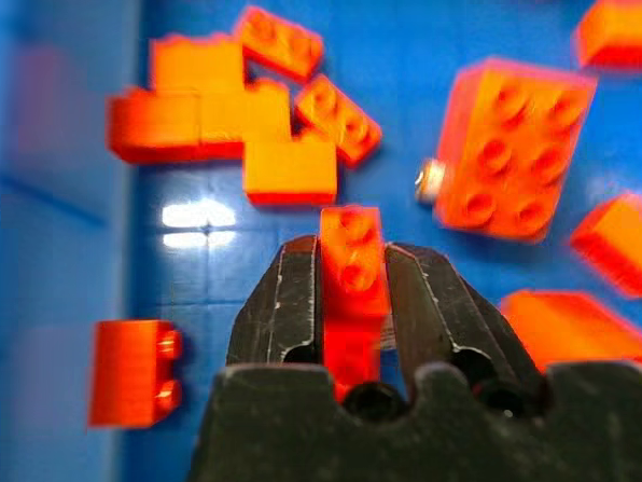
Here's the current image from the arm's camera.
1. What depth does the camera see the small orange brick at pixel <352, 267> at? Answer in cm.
Depth: 11.8 cm.
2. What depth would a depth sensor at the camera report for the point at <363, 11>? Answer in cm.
Maybe 17.6 cm.
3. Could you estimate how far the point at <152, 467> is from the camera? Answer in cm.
Maybe 13.2 cm.
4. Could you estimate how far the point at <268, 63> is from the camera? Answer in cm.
It's about 15.8 cm away.
